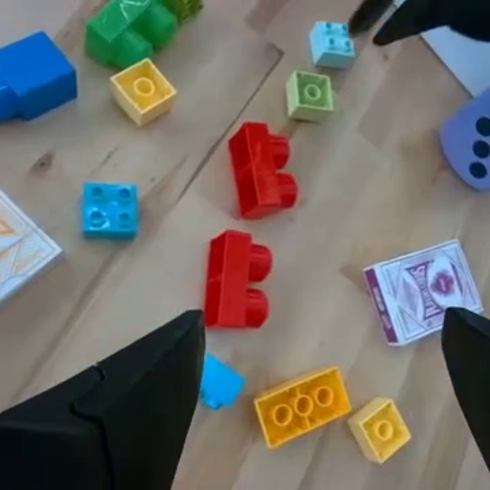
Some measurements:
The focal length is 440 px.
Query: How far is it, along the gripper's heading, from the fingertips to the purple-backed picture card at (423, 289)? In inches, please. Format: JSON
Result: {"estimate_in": 8.9}
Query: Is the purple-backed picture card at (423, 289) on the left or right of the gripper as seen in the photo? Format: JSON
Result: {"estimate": "right"}
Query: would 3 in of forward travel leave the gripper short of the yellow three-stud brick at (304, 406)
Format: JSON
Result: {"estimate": true}
